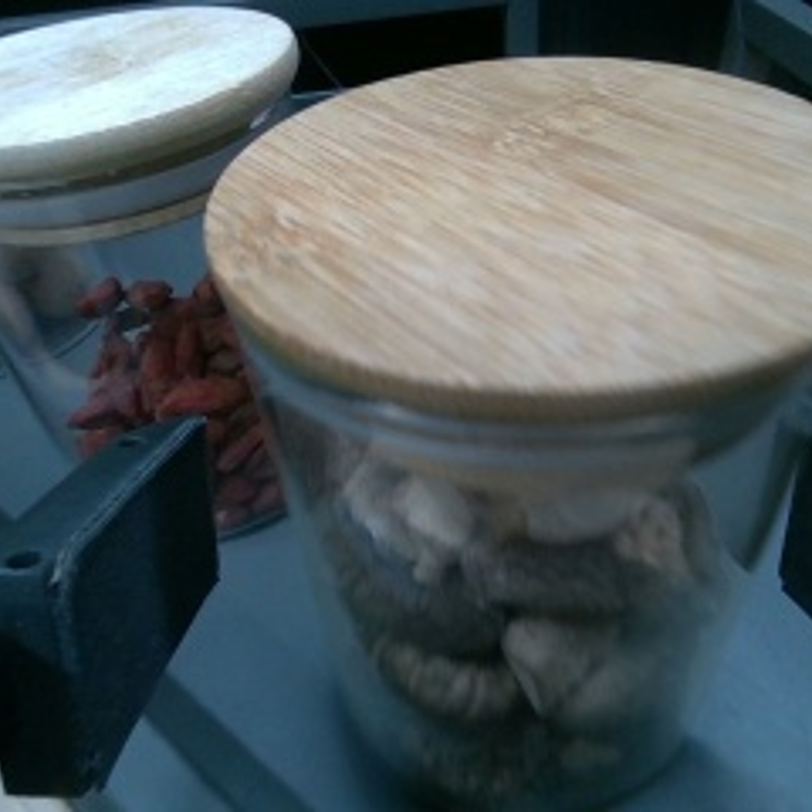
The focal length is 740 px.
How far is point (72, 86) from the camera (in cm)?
11.0
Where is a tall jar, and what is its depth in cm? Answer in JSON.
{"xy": [559, 258], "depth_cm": 6.3}
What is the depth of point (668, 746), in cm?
10.9
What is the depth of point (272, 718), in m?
0.125
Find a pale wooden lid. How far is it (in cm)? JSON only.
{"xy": [99, 93], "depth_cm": 10.8}
